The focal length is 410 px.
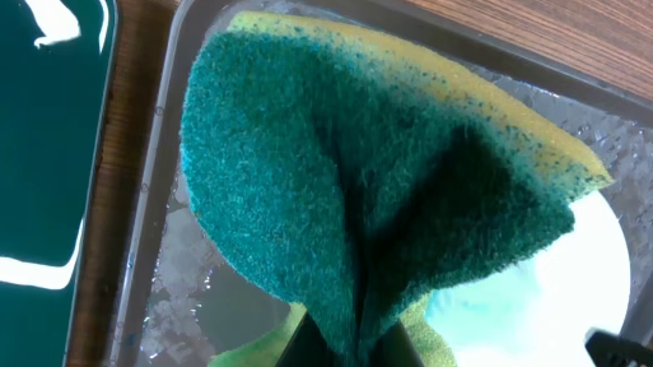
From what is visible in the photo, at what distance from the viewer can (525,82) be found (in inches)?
9.61

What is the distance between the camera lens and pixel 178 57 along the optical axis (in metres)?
0.196

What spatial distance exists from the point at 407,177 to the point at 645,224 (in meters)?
0.334

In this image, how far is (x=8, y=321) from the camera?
0.756ft

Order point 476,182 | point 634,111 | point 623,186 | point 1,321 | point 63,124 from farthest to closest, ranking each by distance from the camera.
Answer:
point 623,186 → point 634,111 → point 1,321 → point 63,124 → point 476,182

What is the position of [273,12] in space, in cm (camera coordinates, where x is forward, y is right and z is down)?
(20.5, -2.6, -8.5)

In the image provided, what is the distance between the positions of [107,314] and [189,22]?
6.62 inches

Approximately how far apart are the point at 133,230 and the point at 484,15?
225 mm

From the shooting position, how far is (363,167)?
76 mm

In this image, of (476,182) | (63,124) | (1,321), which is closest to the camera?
(476,182)

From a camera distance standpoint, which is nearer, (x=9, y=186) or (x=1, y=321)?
(x=9, y=186)

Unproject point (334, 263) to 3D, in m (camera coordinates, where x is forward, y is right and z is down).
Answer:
(0.075, 0.002, 0.014)

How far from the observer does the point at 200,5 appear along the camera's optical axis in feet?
0.626

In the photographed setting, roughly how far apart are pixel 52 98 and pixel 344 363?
0.635 ft

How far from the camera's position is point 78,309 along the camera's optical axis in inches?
9.39

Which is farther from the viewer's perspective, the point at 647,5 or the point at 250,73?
the point at 647,5

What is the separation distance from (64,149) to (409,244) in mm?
196

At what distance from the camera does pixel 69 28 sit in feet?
0.622

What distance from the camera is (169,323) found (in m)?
0.252

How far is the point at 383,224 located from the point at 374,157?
0.013 m

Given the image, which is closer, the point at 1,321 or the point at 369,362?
the point at 369,362

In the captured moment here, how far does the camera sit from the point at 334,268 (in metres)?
0.075

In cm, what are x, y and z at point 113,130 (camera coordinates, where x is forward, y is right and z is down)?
(21.1, -10.5, -2.6)
